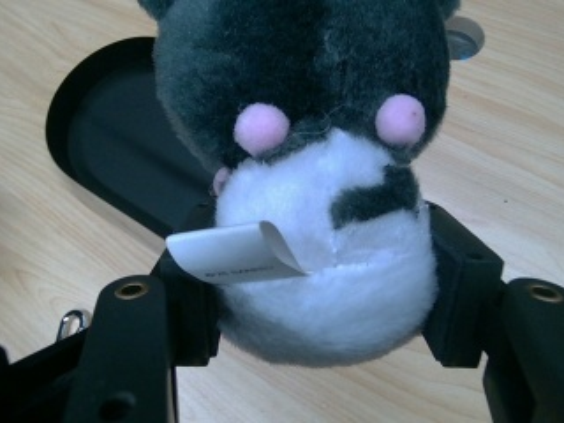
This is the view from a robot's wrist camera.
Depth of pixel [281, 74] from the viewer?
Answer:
It's 71 millimeters away.
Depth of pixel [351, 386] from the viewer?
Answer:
It's 262 millimeters away.
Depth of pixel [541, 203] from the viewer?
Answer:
It's 284 millimeters away.
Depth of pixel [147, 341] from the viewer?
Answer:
It's 58 millimeters away.
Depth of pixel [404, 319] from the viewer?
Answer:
It's 78 millimeters away.
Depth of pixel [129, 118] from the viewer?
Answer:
It's 360 millimeters away.
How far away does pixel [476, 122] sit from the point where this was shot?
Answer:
Approximately 313 millimeters.
